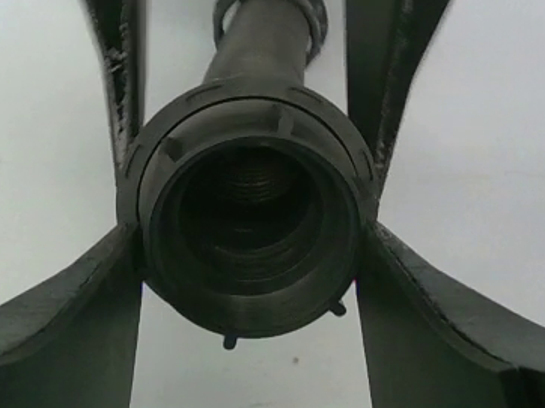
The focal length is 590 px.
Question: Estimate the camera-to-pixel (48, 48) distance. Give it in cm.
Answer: 36.4 centimeters

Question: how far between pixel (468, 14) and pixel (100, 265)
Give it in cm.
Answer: 46.5 centimeters

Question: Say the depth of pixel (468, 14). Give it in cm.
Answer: 49.4 centimeters

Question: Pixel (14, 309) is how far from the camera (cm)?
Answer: 9.1 centimeters

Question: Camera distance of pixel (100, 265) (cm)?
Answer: 11.0 centimeters

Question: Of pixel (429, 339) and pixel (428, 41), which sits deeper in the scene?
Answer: pixel (428, 41)

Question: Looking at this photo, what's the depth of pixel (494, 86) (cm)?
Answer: 48.5 centimeters

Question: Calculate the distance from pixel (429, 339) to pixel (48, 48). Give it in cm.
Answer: 34.4 centimeters

